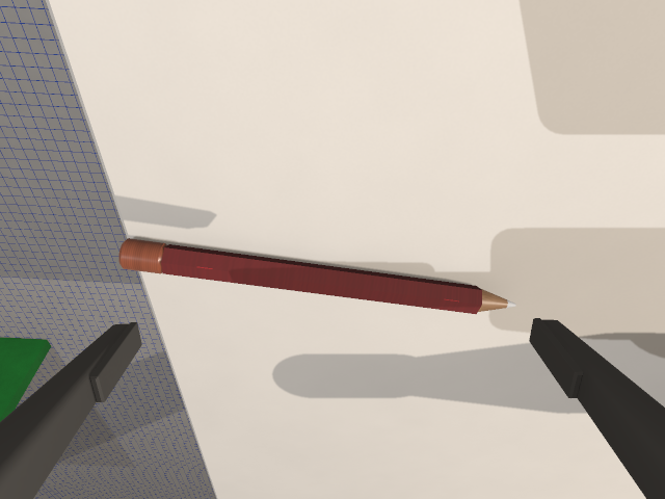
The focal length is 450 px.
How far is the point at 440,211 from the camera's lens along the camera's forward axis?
143 millimetres

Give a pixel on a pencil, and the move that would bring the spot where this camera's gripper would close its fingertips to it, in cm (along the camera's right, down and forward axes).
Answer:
(306, 277), offset (-1.0, -1.2, 3.5)

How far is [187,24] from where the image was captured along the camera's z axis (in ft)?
0.35

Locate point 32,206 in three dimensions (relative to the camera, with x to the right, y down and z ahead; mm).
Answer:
(-837, -121, 1248)

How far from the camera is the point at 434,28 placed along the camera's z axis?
0.11 m

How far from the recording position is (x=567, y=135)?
0.12 meters

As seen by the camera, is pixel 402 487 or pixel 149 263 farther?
pixel 402 487

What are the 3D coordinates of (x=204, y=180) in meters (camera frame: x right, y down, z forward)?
(-0.039, -0.021, 0.137)

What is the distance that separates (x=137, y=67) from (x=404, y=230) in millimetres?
90

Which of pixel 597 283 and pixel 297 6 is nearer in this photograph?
pixel 297 6

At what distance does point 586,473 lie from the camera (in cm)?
27.5

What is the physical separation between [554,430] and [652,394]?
0.05 m

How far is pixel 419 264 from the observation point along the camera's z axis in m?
0.16

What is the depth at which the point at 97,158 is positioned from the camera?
1140 millimetres

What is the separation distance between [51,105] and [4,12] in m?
0.20

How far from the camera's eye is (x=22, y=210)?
125.9cm

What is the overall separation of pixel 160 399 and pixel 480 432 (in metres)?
1.98
